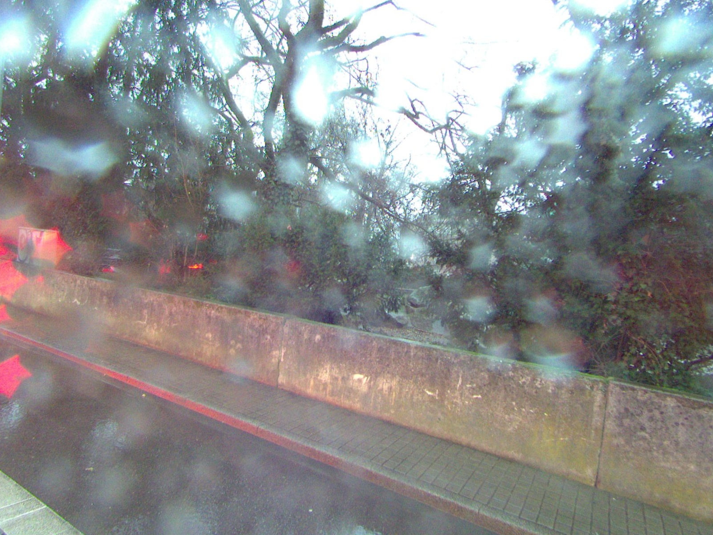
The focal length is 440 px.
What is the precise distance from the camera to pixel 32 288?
8.10m

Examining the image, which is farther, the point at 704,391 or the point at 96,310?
the point at 96,310

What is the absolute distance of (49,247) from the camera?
1023 cm

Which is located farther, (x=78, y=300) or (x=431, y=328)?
(x=431, y=328)

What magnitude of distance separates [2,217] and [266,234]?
35.8 ft

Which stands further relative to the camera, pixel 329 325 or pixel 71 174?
pixel 71 174

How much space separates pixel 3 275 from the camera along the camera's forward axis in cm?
880

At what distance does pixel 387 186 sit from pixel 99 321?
7103mm

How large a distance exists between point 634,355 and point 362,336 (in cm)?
331

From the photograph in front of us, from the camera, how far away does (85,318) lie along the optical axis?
23.6 ft

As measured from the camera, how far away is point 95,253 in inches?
375

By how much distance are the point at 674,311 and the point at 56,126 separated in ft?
34.9

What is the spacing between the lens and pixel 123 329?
6.62 metres

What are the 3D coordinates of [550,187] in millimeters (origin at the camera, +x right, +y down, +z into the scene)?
(2362, -943, 5426)

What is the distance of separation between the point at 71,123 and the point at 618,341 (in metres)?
9.68

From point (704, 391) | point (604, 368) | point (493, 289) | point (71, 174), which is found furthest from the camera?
point (71, 174)

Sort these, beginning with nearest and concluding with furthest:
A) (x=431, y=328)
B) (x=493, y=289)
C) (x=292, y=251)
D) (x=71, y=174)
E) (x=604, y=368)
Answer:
(x=604, y=368) → (x=493, y=289) → (x=292, y=251) → (x=71, y=174) → (x=431, y=328)

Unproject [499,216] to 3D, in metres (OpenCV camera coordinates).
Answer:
(1.89, -0.64, 5.85)

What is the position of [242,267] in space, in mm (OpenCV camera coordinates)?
(-1770, 4, 6791)

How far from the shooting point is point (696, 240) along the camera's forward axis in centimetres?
486

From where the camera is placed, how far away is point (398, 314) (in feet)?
22.1

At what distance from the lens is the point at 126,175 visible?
832cm

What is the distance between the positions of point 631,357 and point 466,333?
1.87 meters
